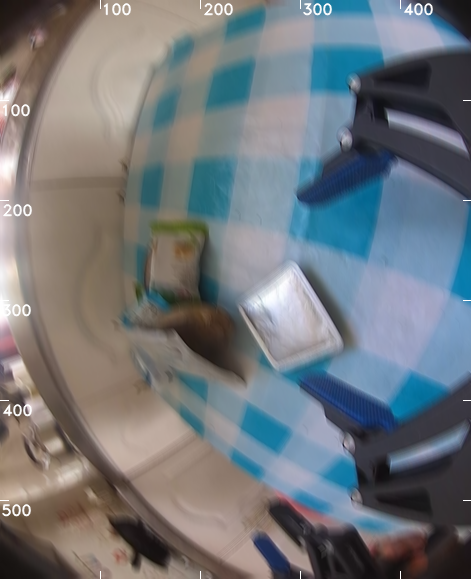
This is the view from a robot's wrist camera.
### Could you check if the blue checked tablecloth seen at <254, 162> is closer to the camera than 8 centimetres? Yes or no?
No.

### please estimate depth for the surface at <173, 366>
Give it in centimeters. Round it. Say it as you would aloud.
Twenty-three centimetres.

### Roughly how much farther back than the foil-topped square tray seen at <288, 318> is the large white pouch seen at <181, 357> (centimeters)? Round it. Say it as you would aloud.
Three centimetres.

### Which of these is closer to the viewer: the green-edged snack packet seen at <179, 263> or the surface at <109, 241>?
The green-edged snack packet seen at <179, 263>.

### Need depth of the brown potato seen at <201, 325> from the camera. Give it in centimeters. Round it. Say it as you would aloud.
Seventeen centimetres.

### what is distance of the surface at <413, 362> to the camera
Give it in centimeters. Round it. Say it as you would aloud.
Ten centimetres.

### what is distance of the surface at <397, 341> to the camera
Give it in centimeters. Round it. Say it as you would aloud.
Eleven centimetres.

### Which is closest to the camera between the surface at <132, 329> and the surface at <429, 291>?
The surface at <429, 291>.

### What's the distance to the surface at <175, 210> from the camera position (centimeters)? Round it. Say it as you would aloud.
Twenty-two centimetres.

